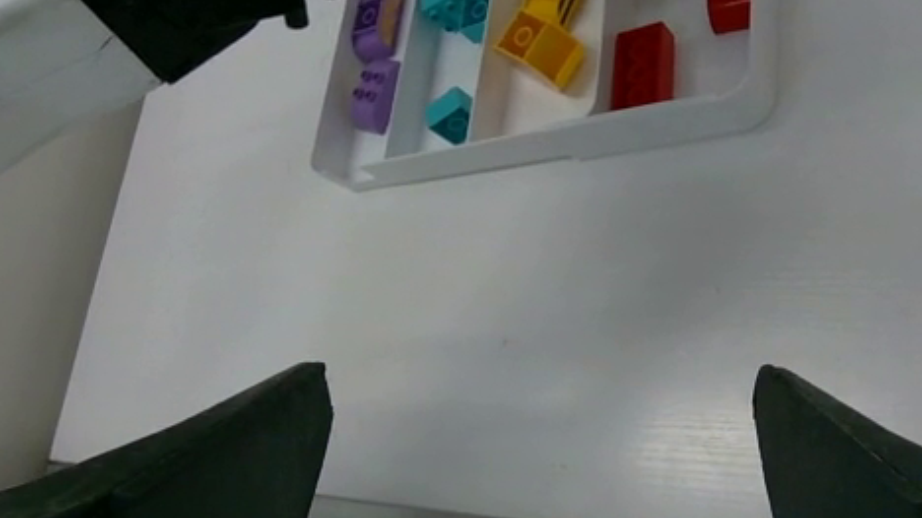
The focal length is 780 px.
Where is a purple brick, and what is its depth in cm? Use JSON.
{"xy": [379, 79], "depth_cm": 61.4}
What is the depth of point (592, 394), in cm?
45.8
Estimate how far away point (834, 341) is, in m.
0.393
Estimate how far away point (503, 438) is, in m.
0.483
